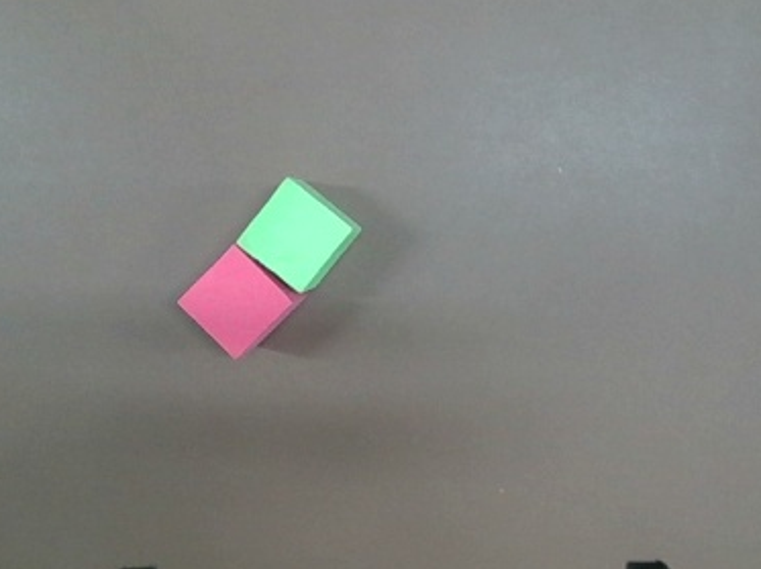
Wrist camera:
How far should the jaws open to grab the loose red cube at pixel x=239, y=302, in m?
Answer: about 0.062 metres
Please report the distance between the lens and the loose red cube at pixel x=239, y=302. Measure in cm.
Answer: about 55.7 centimetres
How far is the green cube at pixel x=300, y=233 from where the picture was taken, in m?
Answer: about 0.551 metres
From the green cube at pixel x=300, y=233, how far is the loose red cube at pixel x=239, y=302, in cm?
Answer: about 6.6 centimetres
